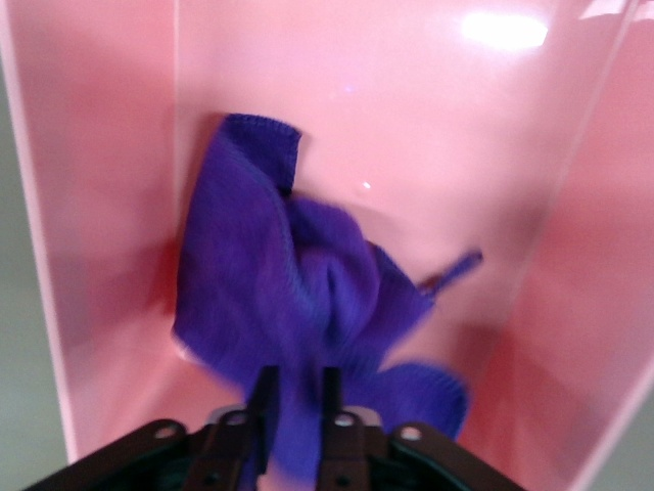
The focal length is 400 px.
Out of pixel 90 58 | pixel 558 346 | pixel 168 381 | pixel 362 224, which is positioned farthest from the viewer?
pixel 168 381

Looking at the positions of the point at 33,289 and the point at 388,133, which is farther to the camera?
the point at 33,289

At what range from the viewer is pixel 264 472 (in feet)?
0.42

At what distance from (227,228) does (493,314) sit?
7.04 inches

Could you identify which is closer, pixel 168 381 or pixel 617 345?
pixel 617 345

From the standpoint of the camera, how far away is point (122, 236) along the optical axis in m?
0.19

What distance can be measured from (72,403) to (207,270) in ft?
0.28

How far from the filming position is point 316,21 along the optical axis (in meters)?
0.20

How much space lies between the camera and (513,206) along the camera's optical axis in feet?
0.76

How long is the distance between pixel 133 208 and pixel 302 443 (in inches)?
5.43

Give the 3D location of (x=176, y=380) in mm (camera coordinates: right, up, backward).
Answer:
(-106, -92, -271)

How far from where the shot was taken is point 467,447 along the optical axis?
28.6 centimetres

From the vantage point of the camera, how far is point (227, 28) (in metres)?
0.20

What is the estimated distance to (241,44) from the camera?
202 mm

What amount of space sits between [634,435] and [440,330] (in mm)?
180

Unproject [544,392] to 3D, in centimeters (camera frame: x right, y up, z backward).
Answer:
(11.4, -7.7, -20.9)

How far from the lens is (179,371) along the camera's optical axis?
0.28m

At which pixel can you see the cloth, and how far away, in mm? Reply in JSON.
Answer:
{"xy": [276, 276], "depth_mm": 180}
